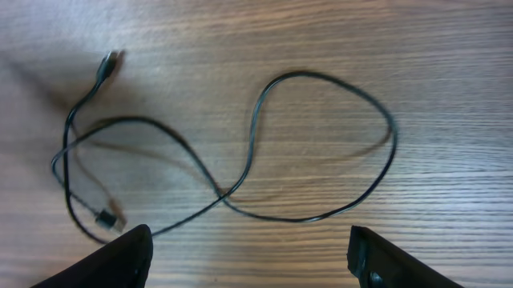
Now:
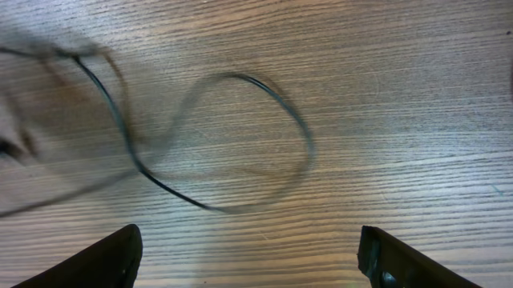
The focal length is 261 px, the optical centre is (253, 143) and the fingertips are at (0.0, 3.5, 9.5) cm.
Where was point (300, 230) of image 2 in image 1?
[317, 234]
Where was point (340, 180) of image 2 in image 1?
[364, 187]
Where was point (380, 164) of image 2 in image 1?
[407, 174]
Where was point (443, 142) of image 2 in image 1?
[474, 156]
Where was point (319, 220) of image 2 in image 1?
[338, 226]
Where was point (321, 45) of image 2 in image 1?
[360, 50]
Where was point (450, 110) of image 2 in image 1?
[486, 124]
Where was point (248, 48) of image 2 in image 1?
[285, 48]
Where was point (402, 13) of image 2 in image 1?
[447, 22]
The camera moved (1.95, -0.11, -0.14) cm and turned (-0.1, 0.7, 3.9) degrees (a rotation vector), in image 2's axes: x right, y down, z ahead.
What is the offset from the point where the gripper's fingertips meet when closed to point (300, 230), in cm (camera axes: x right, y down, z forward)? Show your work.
In image 1: (317, 234)
Lens distortion: small
With the camera's turn undone = (317, 234) rotated by (0.1, -0.7, -3.9) degrees = (320, 229)
Shift in x = 320 - 300 = 20 px
Pixels from centre = 320 - 253 = 67 px
Depth = (focal length * move right - pixels from centre * move ahead) / shift = (261 * 1.95 - 67 * (-0.14)) / 20 = (508.95 - (-9.38)) / 20 = 518.33 / 20 = 25.9 cm
Right of the camera = (x - centre x) * depth / focal length = (300 - 253) * 25.9 / 261 = 4.7 cm
Down from the camera = (y - centre y) * depth / focal length = (230 - 143) * 25.9 / 261 = 8.6 cm
From the fingertips = (right, down, depth) - fingertips = (4.7, 8.6, 25.9) - (0.0, 3.5, 9.5) = (4.7, 5.1, 16.4) cm
If I closed now, would that point be between the fingertips? no
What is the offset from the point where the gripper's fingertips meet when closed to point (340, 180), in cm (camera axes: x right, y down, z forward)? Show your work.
In image 1: (364, 187)
Lens distortion: small
With the camera's turn undone = (364, 187) rotated by (0.1, -0.7, -3.9) degrees = (363, 179)
Shift in x = 363 - 340 = 23 px
Pixels from centre = 363 - 253 = 110 px
Depth = (focal length * move right - pixels from centre * move ahead) / shift = (261 * 1.95 - 110 * (-0.14)) / 23 = (508.95 - (-15.4)) / 23 = 524.35 / 23 = 22.8 cm
Right of the camera = (x - centre x) * depth / focal length = (340 - 253) * 22.8 / 261 = 7.6 cm
Down from the camera = (y - centre y) * depth / focal length = (180 - 143) * 22.8 / 261 = 3.2 cm
From the fingertips = (right, down, depth) - fingertips = (7.6, 3.2, 22.8) - (0.0, 3.5, 9.5) = (7.6, -0.3, 13.3) cm
If I closed now, would that point be between the fingertips? no
